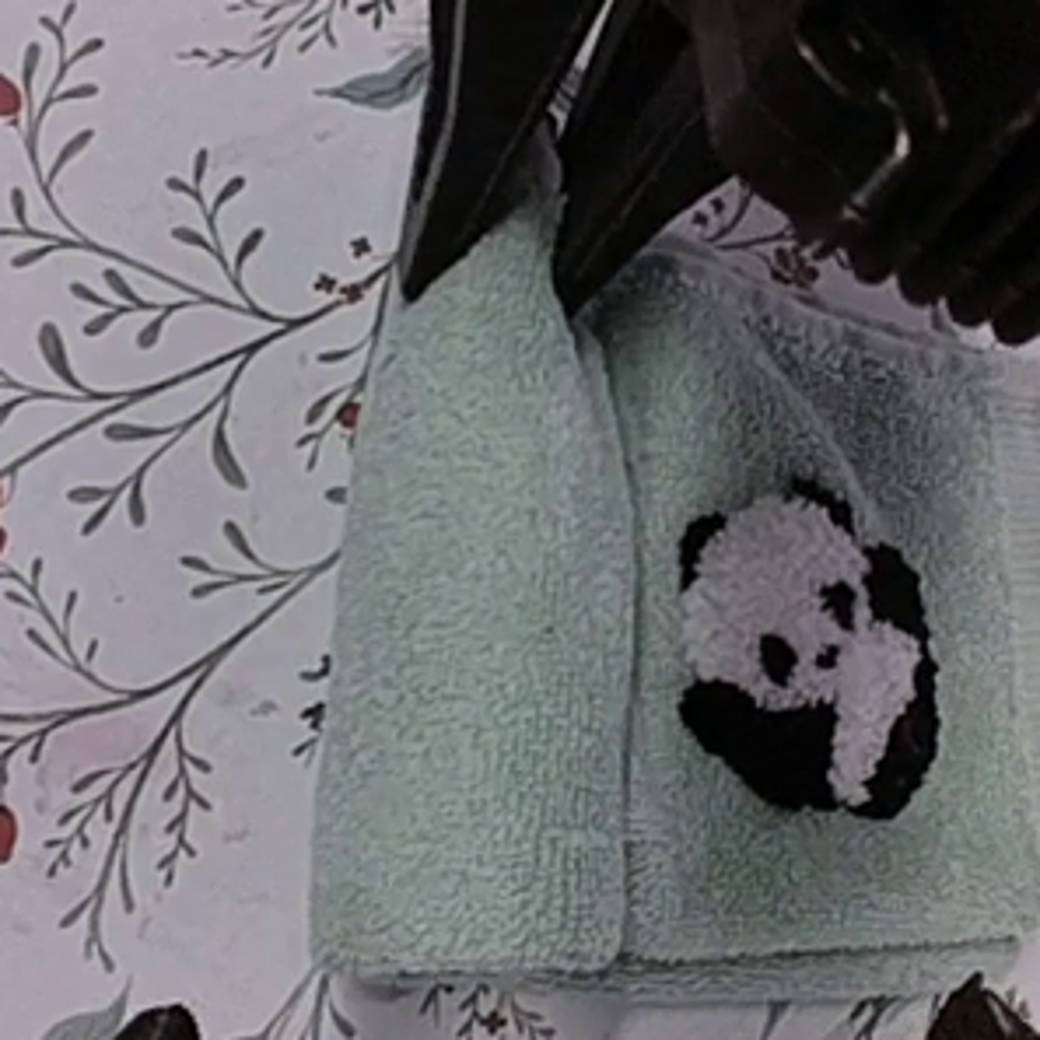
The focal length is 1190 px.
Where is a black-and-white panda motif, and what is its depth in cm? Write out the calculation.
Location: (800, 621)
Endpoints: (808, 484), (808, 807)
Size in the image = 807 - 484 = 323 px
True size ≈ 5.7 cm
Depth = focal length * true size / size in the image = 1190 * 5.7 / 323 = 21.0 cm
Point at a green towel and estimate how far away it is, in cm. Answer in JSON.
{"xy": [527, 821], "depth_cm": 15.0}
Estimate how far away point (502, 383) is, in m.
0.177
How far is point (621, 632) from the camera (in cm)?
17.6
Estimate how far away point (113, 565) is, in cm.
17.7
